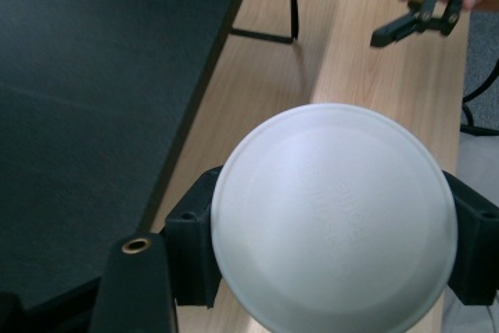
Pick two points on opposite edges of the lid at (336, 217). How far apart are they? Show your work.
Actual span: about 6.3 cm
Edges: (211, 217), (455, 217)
Span in pixels = 455 - 211 = 244 px
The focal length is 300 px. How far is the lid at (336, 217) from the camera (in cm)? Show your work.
Depth = focal length * actual span / span in pixels = 300 * 6.3 / 244 = 7.7 cm
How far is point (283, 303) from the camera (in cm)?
7.3
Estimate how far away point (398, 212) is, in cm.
7.8
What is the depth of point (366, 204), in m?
0.08
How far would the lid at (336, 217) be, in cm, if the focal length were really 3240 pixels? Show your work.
Depth = focal length * actual span / span in pixels = 3240 * 6.3 / 244 = 83.7 cm
